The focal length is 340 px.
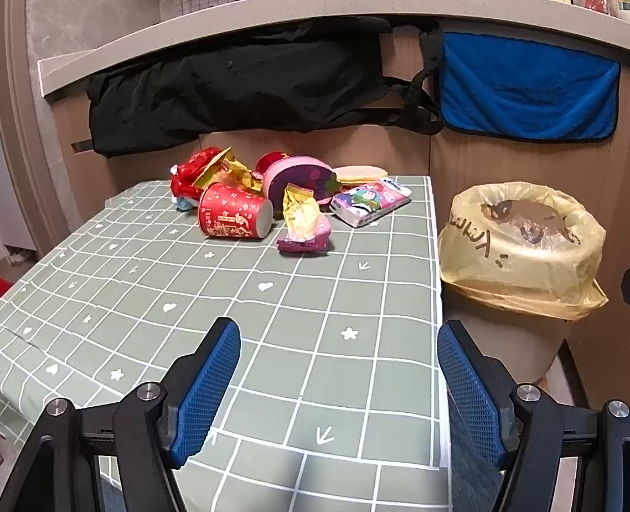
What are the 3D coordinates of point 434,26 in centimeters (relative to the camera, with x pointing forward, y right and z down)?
(41.4, 18.1, -35.1)

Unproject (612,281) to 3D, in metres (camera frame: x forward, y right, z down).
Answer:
(0.504, 0.610, 0.068)

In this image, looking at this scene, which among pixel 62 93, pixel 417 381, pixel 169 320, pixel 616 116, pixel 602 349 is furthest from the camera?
pixel 62 93

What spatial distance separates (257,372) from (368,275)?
0.16 metres

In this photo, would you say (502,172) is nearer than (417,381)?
No

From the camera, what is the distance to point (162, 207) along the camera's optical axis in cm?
56.7

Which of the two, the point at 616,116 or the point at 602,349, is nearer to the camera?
the point at 616,116

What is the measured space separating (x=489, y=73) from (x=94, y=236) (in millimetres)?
707

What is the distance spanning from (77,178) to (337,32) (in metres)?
0.79

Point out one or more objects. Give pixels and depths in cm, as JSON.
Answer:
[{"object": "table", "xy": [236, 301], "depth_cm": 33.5}, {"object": "lined bin", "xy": [519, 246], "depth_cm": 35.2}]

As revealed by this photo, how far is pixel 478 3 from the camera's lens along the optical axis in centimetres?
36.4

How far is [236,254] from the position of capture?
1.351 feet

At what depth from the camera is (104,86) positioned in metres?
0.57

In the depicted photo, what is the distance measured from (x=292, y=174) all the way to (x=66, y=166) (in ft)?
2.52

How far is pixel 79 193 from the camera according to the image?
795 mm

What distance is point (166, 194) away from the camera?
0.61 metres

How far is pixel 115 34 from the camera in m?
0.81

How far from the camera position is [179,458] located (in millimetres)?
65
